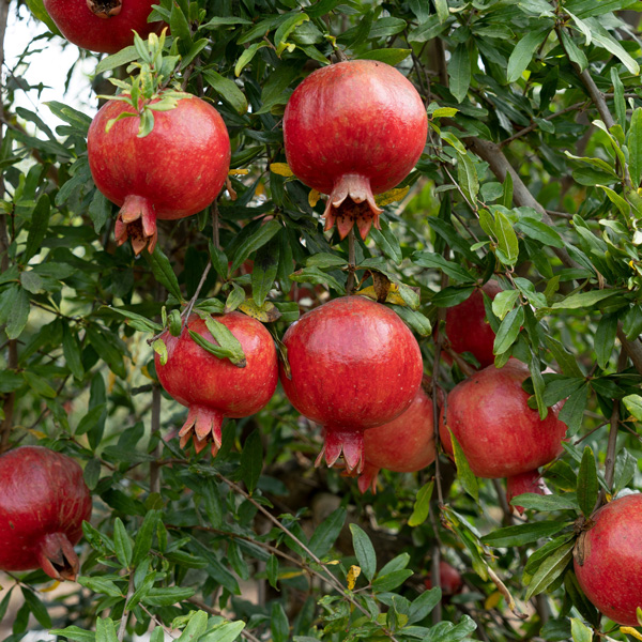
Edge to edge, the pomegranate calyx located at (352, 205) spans 3.3cm.
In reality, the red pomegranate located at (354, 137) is 8.0cm wide.
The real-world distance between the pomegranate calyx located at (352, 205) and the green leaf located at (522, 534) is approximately 25.0cm.
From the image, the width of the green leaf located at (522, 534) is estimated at 1.3cm.
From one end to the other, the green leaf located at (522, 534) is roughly 5.8cm.
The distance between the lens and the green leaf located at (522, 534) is 71.7cm.
